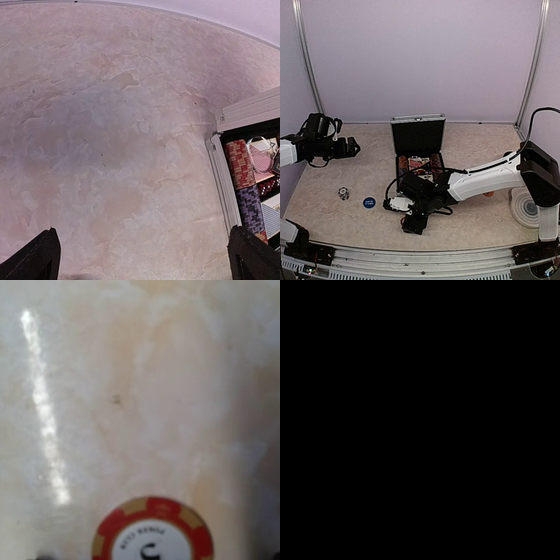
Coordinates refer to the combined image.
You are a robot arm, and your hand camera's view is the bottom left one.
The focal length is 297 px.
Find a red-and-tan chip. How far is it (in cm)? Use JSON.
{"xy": [152, 536], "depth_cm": 9.5}
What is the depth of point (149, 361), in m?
0.095
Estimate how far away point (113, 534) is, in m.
0.095
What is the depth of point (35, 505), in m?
0.095
